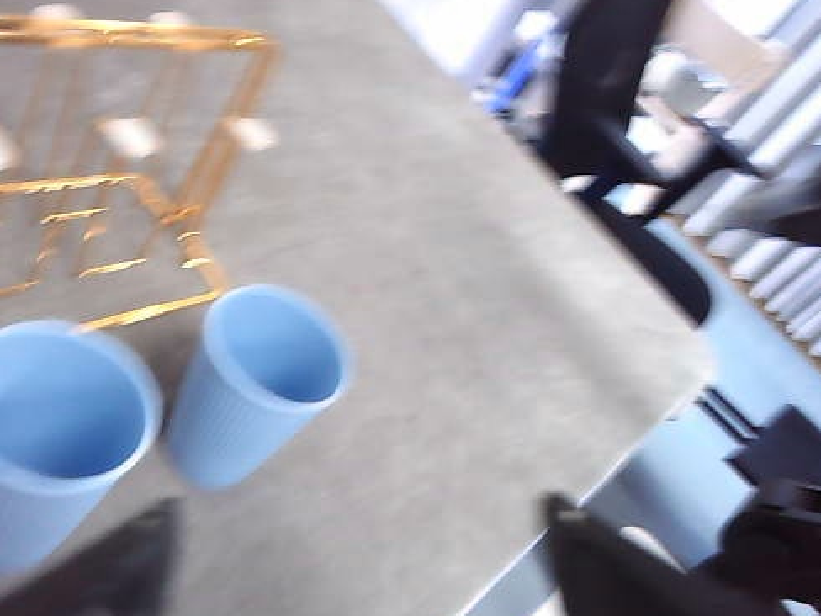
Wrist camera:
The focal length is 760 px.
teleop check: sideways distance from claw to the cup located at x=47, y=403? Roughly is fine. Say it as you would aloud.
left fifteen centimetres
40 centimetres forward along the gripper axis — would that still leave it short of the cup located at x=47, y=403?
no
